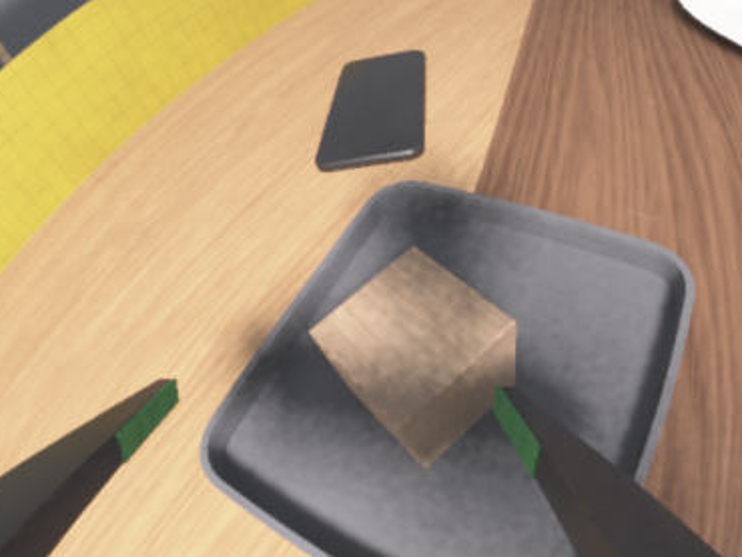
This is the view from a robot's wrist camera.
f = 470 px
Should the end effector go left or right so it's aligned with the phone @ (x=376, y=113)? right
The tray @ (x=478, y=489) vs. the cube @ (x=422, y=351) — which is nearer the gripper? the cube
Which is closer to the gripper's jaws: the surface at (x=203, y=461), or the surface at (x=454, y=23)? the surface at (x=203, y=461)
